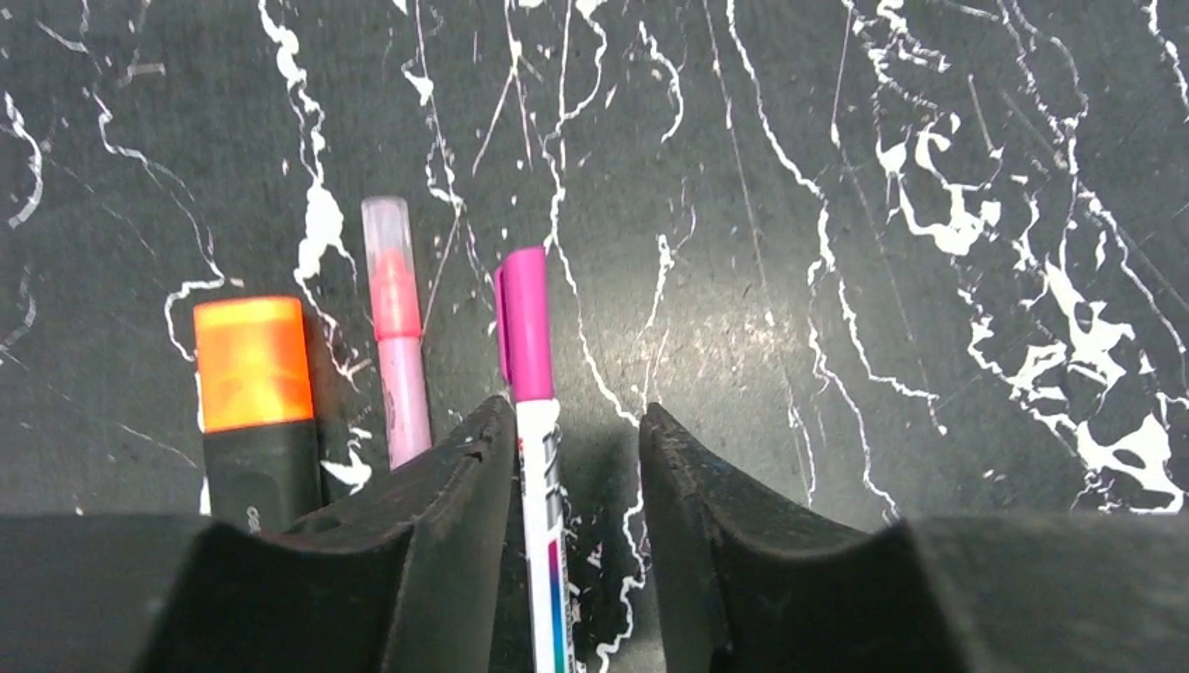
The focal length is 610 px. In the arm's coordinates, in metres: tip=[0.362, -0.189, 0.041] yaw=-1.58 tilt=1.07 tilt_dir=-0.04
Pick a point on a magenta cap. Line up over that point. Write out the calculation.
Magenta cap: at (522, 293)
Where the gripper would land: (571, 420)
Gap right in the picture ≈ -0.013 m
Gap up in the picture ≈ 0.033 m
Picture right, in the arm's axes = (cos(yaw), sin(yaw)) = (cos(-1.58), sin(-1.58)) = (-0.009, -1.000)
Picture up, in the arm's axes = (-sin(yaw), cos(yaw)) = (1.000, -0.009)
Move = gap right × picture right + gap up × picture up = -0.013 × (-0.009, -1.000) + 0.033 × (1.000, -0.009) = (0.033, 0.013) m
Target = tip + move = (0.362, -0.189) + (0.033, 0.013) = (0.395, -0.176) m
Length of the move = √(0.033² + 0.013²) = 0.035 m
Lined up already (within 0.02 m)? 0.035 ≥ 0.02, so no
